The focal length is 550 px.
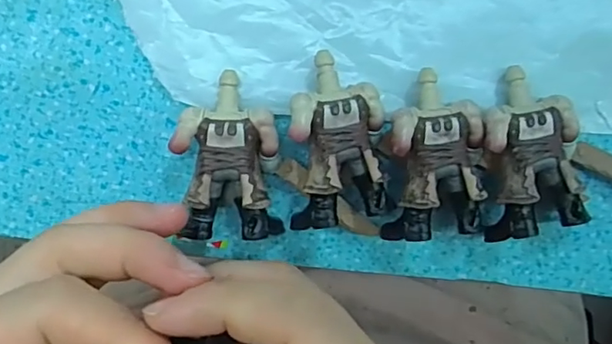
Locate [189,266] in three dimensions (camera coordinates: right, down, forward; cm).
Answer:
(-3.3, 2.7, 15.7)

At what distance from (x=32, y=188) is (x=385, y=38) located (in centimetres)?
14.5

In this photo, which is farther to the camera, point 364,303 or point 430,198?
point 364,303

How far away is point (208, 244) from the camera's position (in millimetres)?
216

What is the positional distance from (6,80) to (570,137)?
0.680 feet

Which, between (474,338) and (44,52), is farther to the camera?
(474,338)

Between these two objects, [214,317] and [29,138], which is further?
[29,138]

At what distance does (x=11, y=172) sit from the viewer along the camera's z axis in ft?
0.69

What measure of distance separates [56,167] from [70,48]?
0.148 ft

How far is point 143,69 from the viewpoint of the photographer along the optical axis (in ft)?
0.67

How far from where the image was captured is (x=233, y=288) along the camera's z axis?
14.4 cm

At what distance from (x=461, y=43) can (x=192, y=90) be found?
0.332 ft

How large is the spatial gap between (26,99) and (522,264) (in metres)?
0.20

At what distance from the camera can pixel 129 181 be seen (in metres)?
0.21

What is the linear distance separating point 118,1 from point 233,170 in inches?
2.96

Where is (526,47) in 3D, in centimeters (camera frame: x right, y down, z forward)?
(8.2, -4.6, 20.3)

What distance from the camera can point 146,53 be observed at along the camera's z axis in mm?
204

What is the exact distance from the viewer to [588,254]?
0.713 ft

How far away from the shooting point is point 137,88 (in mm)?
207

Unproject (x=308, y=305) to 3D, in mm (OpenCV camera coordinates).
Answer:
(1, 34, 141)

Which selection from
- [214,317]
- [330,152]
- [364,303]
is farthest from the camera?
[364,303]

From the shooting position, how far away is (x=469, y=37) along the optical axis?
204 millimetres

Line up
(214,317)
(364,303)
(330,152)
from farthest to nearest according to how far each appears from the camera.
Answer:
1. (364,303)
2. (330,152)
3. (214,317)
